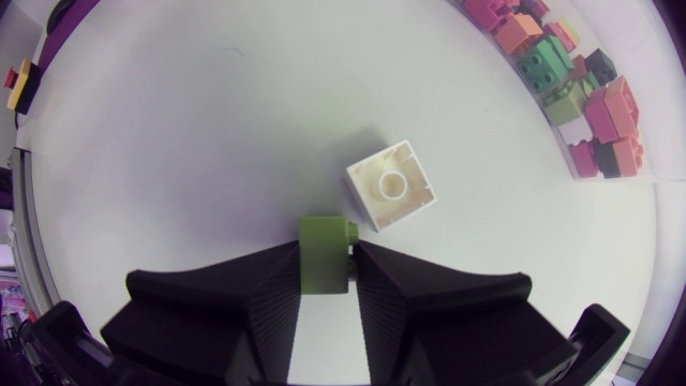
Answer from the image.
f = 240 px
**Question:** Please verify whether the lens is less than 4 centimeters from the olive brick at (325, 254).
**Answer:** No.

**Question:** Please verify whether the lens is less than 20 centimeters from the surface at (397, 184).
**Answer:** Yes.

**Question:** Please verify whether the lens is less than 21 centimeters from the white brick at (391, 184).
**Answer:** Yes.

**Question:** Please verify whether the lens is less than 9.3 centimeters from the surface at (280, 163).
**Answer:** No.

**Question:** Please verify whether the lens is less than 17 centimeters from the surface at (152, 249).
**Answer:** Yes.

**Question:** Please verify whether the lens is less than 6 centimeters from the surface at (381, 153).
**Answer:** No.

